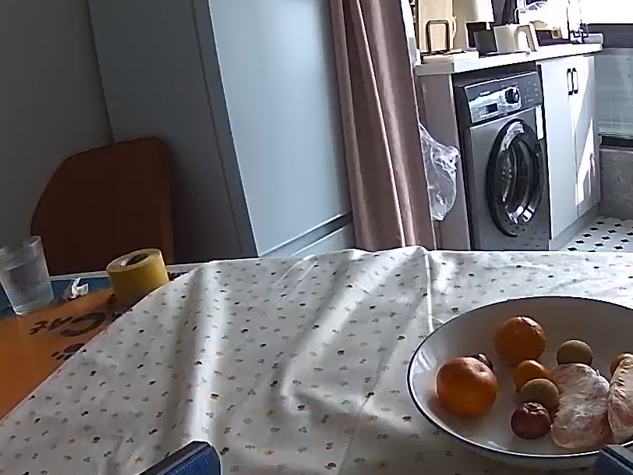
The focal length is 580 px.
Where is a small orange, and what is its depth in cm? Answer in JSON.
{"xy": [466, 386], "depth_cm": 39.4}
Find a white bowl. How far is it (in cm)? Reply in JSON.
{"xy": [613, 330], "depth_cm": 45.2}
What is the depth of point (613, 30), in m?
2.552
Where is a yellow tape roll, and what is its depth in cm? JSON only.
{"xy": [137, 274], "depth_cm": 69.9}
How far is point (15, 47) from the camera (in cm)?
112.5
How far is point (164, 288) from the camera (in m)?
0.695
